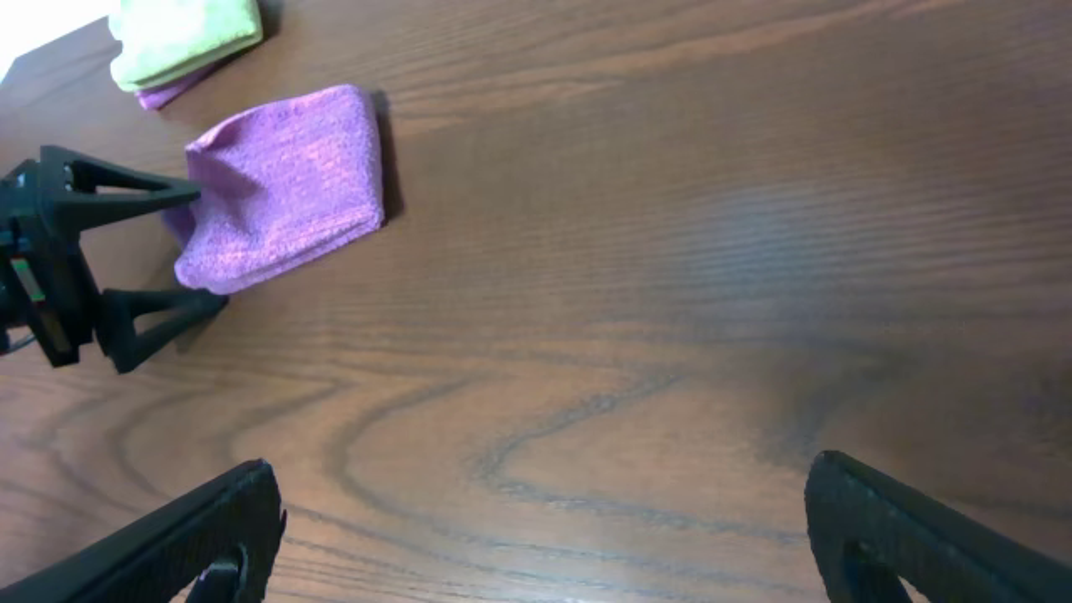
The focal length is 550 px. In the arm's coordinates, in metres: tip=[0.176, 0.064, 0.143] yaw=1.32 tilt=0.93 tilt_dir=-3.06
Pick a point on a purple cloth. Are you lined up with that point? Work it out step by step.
Purple cloth: pixel (285, 164)
Where the gripper would land if lowered vertically: (679, 529)
Error right in the picture ~ -0.235 m
Error up in the picture ~ 0.230 m
Picture right, in the arm's axes = (cos(yaw), sin(yaw)) = (cos(1.32), sin(1.32)) = (0.248, 0.969)
Picture up, in the arm's axes = (-sin(yaw), cos(yaw)) = (-0.969, 0.248)
Move = error right * picture right + error up * picture up = -0.235 * (0.248, 0.969) + 0.230 * (-0.969, 0.248) = (-0.281, -0.171) m
Target = tip + move = (0.176, 0.064) + (-0.281, -0.171) = (-0.105, -0.107) m
Distance to move = sqrt((-0.281)**2 + (-0.171)**2) = 0.329 m
Lined up (within 0.02 m)? 0.329 >= 0.02, so no
